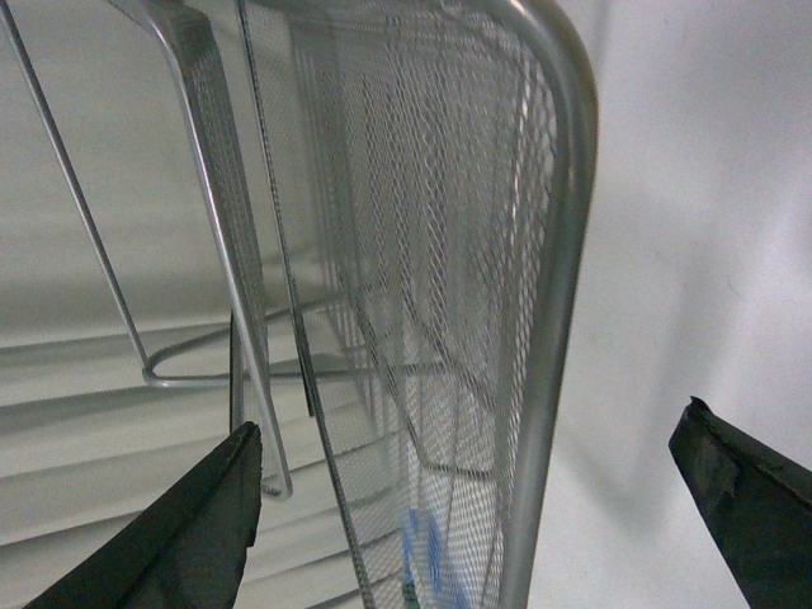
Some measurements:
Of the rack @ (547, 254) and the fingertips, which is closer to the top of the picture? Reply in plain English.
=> The rack @ (547, 254) is closer to the top edge than the fingertips.
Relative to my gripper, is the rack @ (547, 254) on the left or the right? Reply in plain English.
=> To grasp the rack @ (547, 254), the jaws have to slide right.
